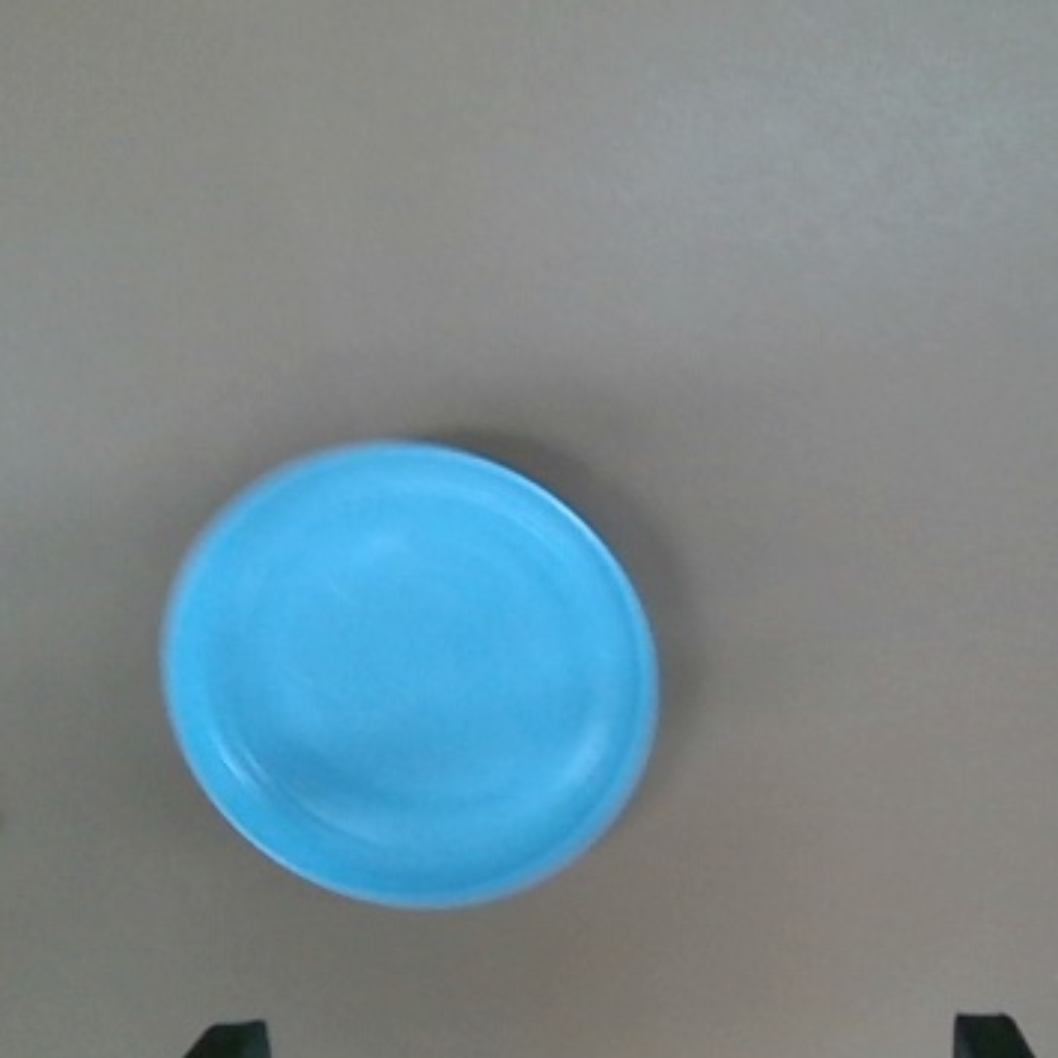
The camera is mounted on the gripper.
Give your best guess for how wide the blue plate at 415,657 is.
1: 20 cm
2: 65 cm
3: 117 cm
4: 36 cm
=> 1
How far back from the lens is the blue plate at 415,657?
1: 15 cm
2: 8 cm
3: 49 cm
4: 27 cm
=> 3
